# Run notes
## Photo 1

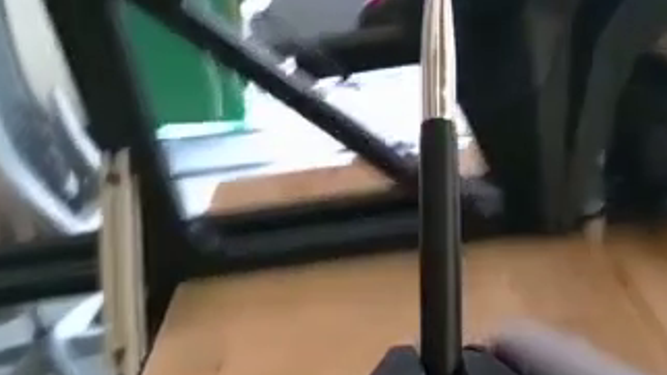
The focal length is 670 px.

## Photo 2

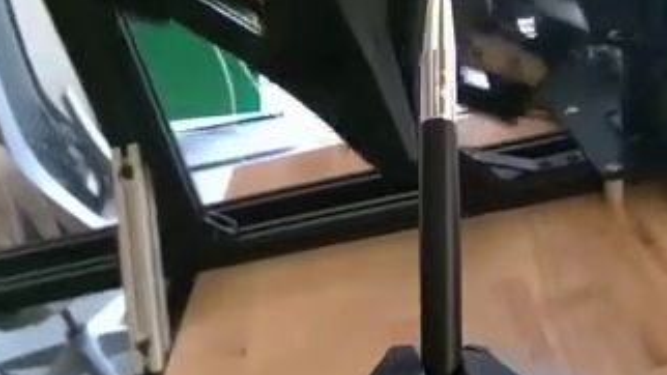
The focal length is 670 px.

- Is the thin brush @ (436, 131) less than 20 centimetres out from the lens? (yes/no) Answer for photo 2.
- Yes
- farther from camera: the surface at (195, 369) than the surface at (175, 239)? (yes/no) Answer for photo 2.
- No
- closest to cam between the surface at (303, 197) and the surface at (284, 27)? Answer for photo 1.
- The surface at (303, 197)
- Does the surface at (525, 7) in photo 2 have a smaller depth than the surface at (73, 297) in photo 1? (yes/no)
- Yes
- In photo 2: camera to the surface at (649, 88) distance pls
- 44.6 centimetres
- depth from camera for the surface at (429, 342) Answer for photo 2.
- 9.4 centimetres
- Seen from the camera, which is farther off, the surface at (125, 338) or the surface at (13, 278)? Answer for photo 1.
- The surface at (13, 278)
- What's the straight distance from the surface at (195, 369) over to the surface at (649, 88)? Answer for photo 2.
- 34.8 centimetres
